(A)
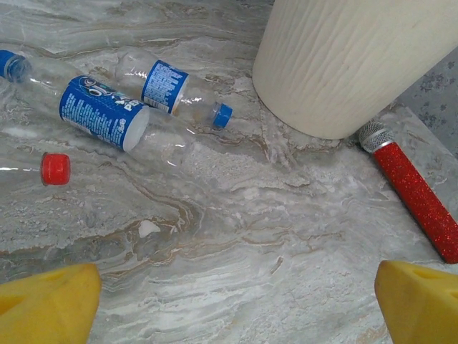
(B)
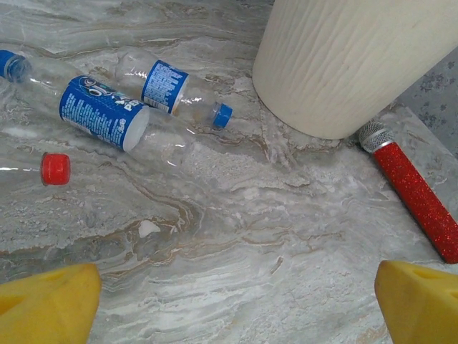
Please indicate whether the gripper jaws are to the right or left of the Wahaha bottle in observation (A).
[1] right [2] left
1
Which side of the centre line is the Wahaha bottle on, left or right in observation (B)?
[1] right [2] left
2
